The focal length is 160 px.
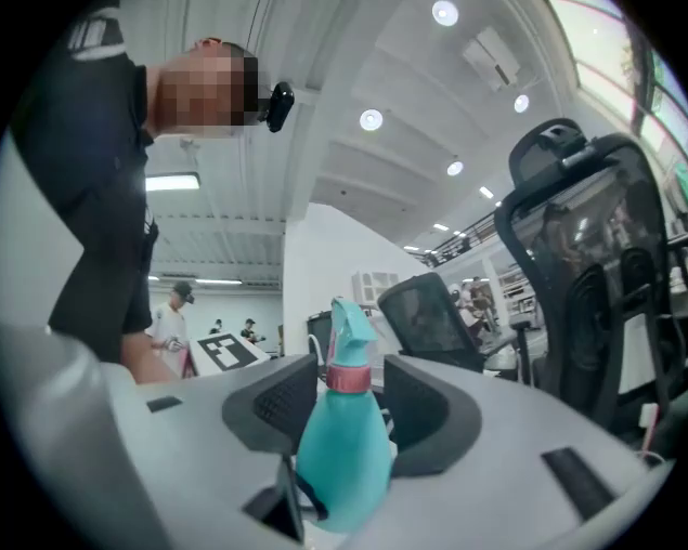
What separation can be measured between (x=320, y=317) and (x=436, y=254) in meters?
5.815

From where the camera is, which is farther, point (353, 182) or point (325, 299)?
point (353, 182)

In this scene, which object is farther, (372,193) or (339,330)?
(372,193)

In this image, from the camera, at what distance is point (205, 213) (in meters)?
2.046

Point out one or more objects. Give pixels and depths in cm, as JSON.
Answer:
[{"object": "pink collar", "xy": [348, 377], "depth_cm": 9.9}]

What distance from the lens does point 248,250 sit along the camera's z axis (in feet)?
10.364

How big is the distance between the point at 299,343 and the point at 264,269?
2825 millimetres

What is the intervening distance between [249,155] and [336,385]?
2.140m

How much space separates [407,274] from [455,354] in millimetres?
3355

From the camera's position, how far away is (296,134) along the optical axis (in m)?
1.290

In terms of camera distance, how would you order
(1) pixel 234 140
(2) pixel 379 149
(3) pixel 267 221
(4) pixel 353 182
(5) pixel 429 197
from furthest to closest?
(5) pixel 429 197 > (4) pixel 353 182 > (2) pixel 379 149 > (3) pixel 267 221 > (1) pixel 234 140

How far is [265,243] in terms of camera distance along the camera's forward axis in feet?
9.905

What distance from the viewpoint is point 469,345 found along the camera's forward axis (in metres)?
0.472

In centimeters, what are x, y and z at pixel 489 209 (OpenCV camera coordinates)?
(468.9, -214.1, 400.0)

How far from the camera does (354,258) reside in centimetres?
330.8

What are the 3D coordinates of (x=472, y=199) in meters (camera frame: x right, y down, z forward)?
(4.340, -2.564, 4.347)

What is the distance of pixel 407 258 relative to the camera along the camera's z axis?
4037mm

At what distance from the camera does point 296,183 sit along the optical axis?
63.53 inches
